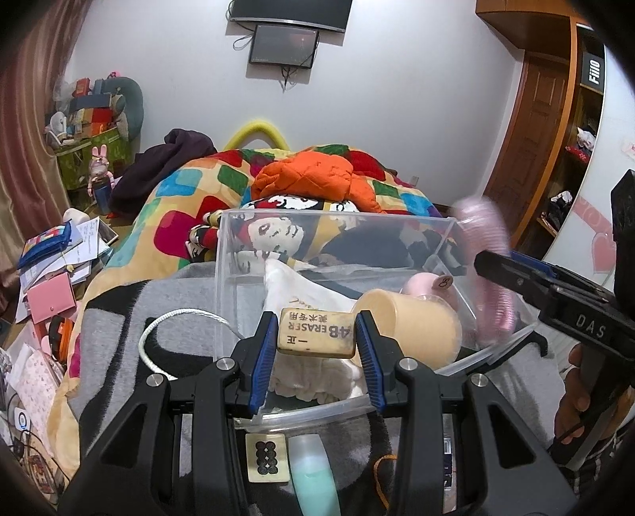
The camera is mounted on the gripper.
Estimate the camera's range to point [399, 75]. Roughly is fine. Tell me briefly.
The camera is 132 centimeters from point [399, 75].
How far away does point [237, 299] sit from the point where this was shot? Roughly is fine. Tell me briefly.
Depth: 21 centimeters.
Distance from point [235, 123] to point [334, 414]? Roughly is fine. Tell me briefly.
Roughly 172 centimeters in a straight line.
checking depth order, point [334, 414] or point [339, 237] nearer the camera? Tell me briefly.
Point [334, 414] is in front.
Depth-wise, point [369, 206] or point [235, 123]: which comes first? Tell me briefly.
It's point [369, 206].
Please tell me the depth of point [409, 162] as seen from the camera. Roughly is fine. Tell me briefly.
The depth is 183 centimeters.
